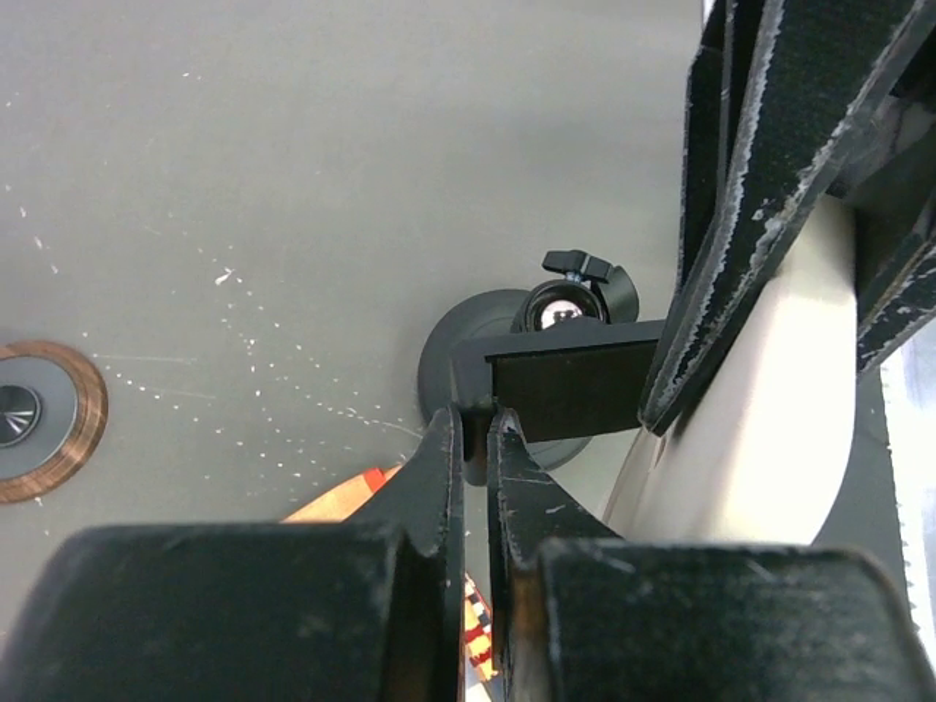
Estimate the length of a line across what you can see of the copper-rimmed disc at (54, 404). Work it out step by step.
Physical size ≈ 8.5 cm
Edges: (54, 342), (54, 487)
Apparent size = 487 - 342 = 145 px
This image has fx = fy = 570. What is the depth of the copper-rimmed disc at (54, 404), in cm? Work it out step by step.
Distance from the camera = focal length · physical size / apparent size = 570 · 8.5 / 145 = 33.4 cm
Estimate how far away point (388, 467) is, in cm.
33.1
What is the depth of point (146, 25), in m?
0.428
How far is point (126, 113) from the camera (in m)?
0.401
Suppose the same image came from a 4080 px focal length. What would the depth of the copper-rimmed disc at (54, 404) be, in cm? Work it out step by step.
Distance from the camera = focal length · physical size / apparent size = 4080 · 8.5 / 145 = 239.2 cm
